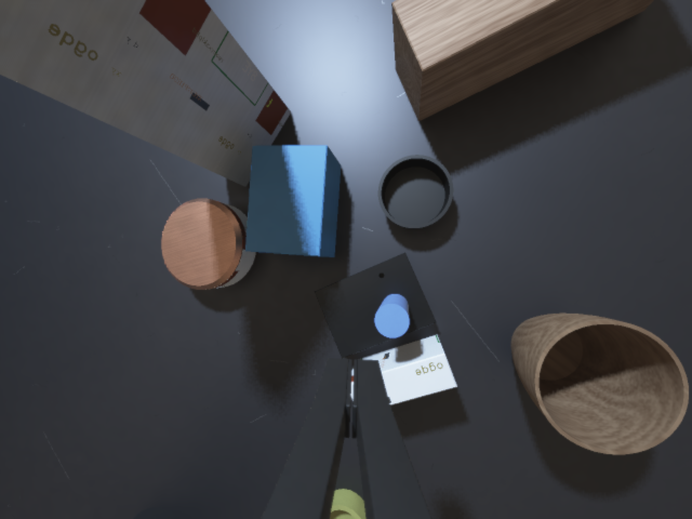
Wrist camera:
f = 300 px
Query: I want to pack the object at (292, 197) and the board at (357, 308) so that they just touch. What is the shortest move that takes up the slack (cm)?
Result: ~2.3 cm
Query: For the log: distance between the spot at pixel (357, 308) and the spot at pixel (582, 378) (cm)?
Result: ~18.0 cm
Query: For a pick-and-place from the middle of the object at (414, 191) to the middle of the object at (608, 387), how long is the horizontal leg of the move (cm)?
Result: ~16.5 cm
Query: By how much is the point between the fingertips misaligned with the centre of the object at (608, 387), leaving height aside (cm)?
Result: ~13.4 cm
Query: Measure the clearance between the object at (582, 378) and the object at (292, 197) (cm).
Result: ~15.7 cm
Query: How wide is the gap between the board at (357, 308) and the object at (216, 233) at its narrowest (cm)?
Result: ~7.1 cm
